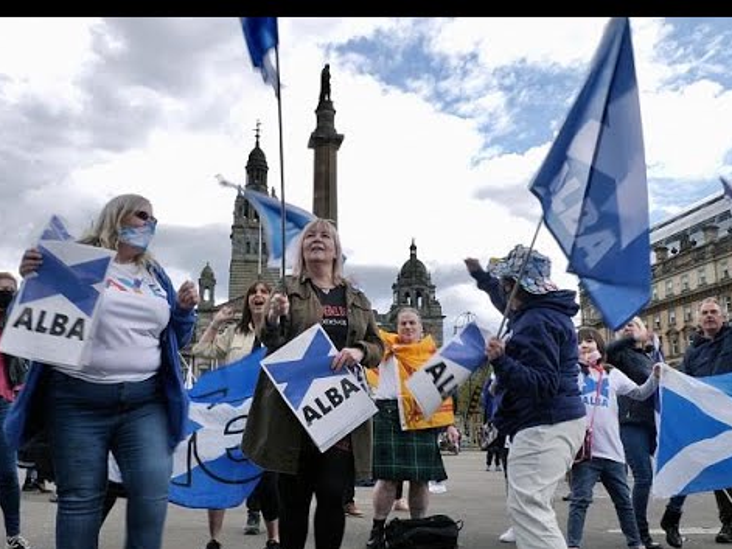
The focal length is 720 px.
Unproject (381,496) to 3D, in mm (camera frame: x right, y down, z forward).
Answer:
(134, 1910, 6146)

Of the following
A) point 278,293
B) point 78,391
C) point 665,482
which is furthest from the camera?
point 665,482

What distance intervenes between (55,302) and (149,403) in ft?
2.12

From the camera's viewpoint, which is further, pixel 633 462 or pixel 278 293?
pixel 633 462

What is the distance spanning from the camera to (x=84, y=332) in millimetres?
3280

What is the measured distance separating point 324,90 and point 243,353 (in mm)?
47417

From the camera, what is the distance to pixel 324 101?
166ft

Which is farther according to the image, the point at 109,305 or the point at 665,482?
the point at 665,482

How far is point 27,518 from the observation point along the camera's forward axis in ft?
24.7

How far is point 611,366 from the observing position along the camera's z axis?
21.2ft

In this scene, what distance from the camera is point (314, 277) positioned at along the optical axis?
4.27 metres

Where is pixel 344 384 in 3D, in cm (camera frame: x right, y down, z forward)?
(-12, 60, 393)

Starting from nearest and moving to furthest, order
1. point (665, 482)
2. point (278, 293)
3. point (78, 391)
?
point (78, 391) → point (278, 293) → point (665, 482)

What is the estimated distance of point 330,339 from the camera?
13.4 feet

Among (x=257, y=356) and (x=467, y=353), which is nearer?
(x=467, y=353)

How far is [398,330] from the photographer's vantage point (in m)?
7.61

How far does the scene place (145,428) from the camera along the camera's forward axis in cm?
339

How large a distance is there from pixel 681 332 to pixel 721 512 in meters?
68.7

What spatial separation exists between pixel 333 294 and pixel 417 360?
3330 mm

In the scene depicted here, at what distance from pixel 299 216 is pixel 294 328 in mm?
3211

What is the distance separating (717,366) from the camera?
708cm

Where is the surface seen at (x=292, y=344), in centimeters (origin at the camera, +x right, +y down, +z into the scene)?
(-40, 38, 395)

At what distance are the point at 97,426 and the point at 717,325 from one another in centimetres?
605
